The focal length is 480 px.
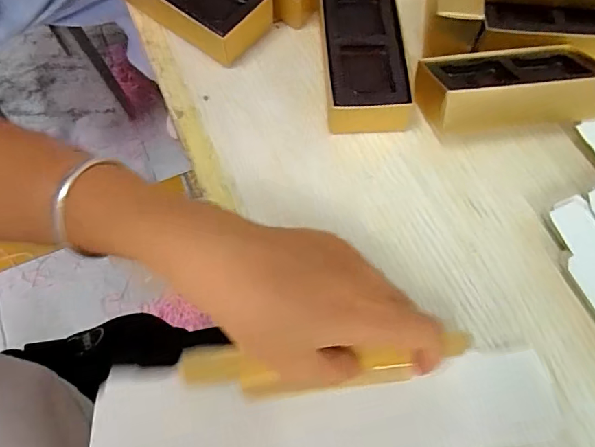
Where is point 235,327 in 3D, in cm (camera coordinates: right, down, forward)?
(-2.8, 4.6, 21.3)

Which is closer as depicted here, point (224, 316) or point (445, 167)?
point (224, 316)

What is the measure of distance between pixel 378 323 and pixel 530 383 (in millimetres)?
115

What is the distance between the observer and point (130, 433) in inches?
10.04

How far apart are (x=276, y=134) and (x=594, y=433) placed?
263mm

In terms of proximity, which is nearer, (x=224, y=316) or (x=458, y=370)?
(x=224, y=316)

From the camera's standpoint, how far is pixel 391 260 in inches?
11.73

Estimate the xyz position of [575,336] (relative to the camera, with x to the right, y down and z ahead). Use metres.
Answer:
(0.165, 0.067, 0.284)

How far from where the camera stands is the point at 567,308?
0.954 feet

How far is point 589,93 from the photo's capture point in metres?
0.305

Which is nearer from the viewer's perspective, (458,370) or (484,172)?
(458,370)

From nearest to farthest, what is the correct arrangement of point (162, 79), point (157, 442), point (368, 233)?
point (157, 442) < point (368, 233) < point (162, 79)

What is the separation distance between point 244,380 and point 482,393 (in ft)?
0.436

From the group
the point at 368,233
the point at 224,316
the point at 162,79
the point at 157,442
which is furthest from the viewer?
the point at 162,79

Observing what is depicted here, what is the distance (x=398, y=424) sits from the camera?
0.266 meters

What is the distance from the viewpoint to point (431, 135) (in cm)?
33.8

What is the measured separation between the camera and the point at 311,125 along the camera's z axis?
1.117 ft

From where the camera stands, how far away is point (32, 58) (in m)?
1.242

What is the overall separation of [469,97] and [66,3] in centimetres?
67.5

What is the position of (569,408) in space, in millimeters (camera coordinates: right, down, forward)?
(152, 103, 268)

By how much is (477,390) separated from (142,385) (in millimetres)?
187

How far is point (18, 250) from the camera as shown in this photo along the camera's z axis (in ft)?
3.493

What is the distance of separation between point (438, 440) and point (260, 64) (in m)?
0.278
